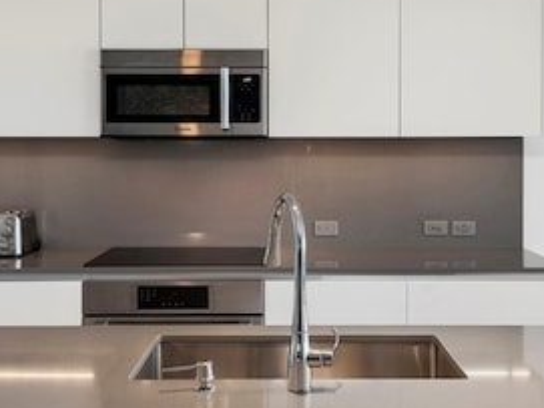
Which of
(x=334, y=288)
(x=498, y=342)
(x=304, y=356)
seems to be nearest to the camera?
(x=304, y=356)

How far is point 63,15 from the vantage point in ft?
12.7

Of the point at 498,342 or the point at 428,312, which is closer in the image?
the point at 498,342

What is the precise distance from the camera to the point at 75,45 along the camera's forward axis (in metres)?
3.87

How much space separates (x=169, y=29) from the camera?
386 centimetres

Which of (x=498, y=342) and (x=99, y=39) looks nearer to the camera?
(x=498, y=342)

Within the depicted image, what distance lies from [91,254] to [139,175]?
16.7 inches

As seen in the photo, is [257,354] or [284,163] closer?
[257,354]

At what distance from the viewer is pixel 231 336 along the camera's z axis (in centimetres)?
236

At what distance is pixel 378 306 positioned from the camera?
11.8ft

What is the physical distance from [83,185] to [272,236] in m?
2.32

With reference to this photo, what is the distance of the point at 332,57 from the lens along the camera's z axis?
12.6 feet

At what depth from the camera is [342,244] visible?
4.21 m

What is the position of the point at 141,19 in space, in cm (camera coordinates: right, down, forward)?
(-53, -76, 386)

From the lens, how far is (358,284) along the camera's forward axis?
141 inches

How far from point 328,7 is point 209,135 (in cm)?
72

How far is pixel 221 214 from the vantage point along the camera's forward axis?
423 centimetres

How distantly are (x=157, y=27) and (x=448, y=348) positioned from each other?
216 cm

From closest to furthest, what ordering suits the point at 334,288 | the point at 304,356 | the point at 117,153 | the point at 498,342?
the point at 304,356 < the point at 498,342 < the point at 334,288 < the point at 117,153

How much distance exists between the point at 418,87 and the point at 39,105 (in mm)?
1564

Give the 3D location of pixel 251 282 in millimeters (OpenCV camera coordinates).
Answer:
(-75, 294, 3572)

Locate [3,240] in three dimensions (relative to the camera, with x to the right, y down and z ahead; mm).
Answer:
(-1115, 149, 3949)

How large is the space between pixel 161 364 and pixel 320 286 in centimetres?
133
